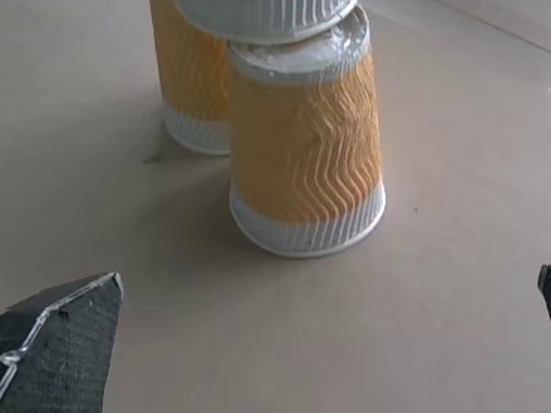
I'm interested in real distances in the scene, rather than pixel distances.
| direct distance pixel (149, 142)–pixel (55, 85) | 3 inches |
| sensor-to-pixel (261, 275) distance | 10 inches |
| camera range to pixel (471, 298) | 9 inches |
